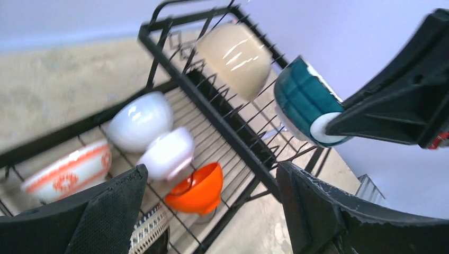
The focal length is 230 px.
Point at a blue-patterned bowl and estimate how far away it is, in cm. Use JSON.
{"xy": [307, 100], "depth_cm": 22.4}
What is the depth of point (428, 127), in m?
0.192
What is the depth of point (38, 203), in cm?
33.1
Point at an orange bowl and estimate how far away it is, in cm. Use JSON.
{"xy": [194, 198], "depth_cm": 34.8}
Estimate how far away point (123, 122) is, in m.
0.347
